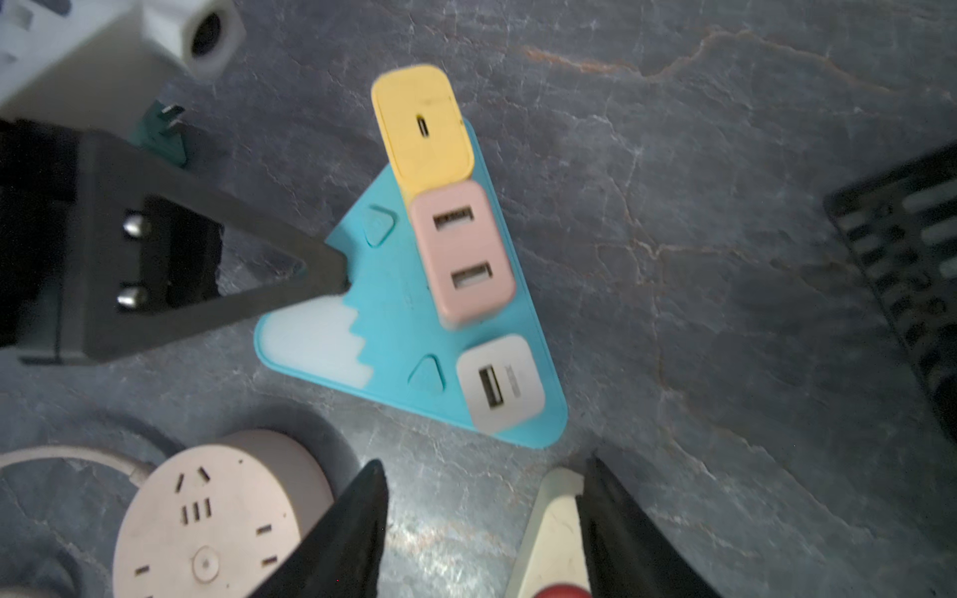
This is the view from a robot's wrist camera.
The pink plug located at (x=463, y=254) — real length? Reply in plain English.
I'd say 4.1cm.
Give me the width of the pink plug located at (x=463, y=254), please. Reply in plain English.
2.5cm wide.
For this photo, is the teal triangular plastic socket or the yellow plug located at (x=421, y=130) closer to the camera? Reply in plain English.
Closer: the yellow plug
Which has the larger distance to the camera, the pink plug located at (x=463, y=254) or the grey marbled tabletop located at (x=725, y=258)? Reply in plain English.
The grey marbled tabletop sits farther back.
